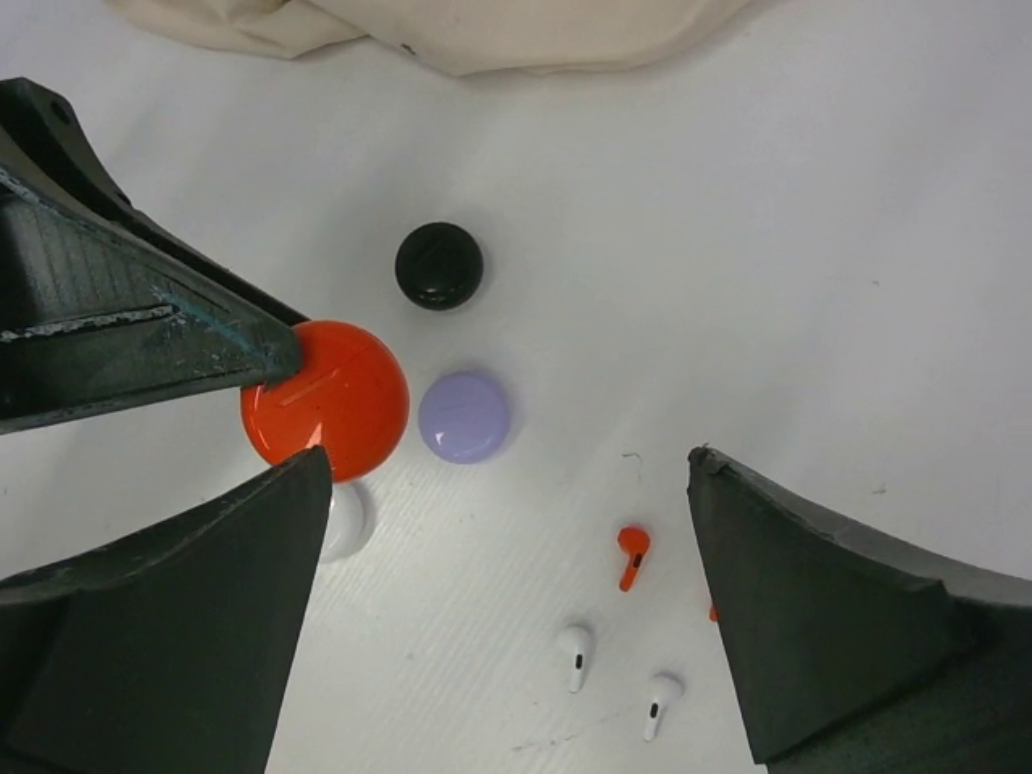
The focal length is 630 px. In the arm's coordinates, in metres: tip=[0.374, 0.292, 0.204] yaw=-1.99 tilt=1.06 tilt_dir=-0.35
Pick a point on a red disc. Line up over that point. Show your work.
Red disc: at (345, 403)
Where the gripper would land: (557, 478)
Error right in the picture ≈ -0.048 m
Error up in the picture ≈ 0.017 m
Picture right, in the arm's axes = (cos(yaw), sin(yaw)) = (cos(-1.99), sin(-1.99)) = (-0.407, -0.913)
Picture up, in the arm's axes = (-sin(yaw), cos(yaw)) = (0.913, -0.407)
Move = error right * picture right + error up * picture up = -0.048 * (-0.407, -0.913) + 0.017 * (0.913, -0.407) = (0.035, 0.037) m
Target = tip + move = (0.374, 0.292) + (0.035, 0.037) = (0.409, 0.329) m
Length of the move = sqrt(0.035^2 + 0.037^2) = 0.051 m
Lined up to begin with (within 0.02 m)? 0.051 >= 0.02, so no
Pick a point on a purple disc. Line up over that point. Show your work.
Purple disc: at (463, 410)
Where the gripper would land: (557, 478)
Error right in the picture ≈ -0.046 m
Error up in the picture ≈ 0.035 m
Picture right, in the arm's axes = (cos(yaw), sin(yaw)) = (cos(-1.99), sin(-1.99)) = (-0.407, -0.913)
Picture up, in the arm's axes = (-sin(yaw), cos(yaw)) = (0.913, -0.407)
Move = error right * picture right + error up * picture up = -0.046 * (-0.407, -0.913) + 0.035 * (0.913, -0.407) = (0.051, 0.028) m
Target = tip + move = (0.374, 0.292) + (0.051, 0.028) = (0.425, 0.320) m
Length of the move = sqrt(0.051^2 + 0.028^2) = 0.058 m
Lined up to begin with (within 0.02 m)? 0.058 >= 0.02, so no
